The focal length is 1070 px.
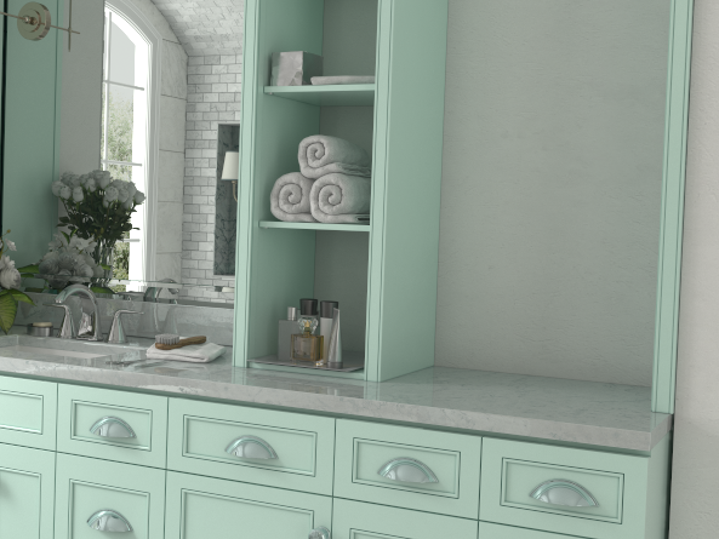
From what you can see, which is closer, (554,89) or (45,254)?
(554,89)

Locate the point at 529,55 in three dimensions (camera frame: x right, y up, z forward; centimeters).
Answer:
(53, 67, 335)

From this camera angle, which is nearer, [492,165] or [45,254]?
[492,165]

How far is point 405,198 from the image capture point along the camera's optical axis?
127 inches

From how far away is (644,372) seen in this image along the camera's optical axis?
127 inches

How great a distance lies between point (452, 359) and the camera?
349 cm

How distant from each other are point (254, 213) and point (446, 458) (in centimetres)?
101

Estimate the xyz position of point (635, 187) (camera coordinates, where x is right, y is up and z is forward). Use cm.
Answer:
(83, 25, 323)

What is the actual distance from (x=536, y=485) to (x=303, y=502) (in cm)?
65

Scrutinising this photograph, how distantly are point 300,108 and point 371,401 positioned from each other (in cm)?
115

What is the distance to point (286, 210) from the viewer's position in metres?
3.26

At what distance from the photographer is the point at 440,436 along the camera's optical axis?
2.74 meters

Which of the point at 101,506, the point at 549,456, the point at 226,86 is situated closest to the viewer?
the point at 549,456

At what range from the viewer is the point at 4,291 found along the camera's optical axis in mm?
3979

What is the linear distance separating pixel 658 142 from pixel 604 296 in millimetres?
486

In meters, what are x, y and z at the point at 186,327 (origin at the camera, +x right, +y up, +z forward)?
(-0.63, -0.21, 3.89)

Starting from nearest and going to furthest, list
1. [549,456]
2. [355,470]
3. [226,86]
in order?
1. [549,456]
2. [355,470]
3. [226,86]

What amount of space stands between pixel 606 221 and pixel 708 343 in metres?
0.63

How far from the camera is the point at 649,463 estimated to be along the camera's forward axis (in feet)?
8.35

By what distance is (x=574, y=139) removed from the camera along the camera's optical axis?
3.30 m

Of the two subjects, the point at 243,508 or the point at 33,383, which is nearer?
the point at 243,508

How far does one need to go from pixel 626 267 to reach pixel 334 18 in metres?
1.28

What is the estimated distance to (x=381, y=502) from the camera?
9.22 feet
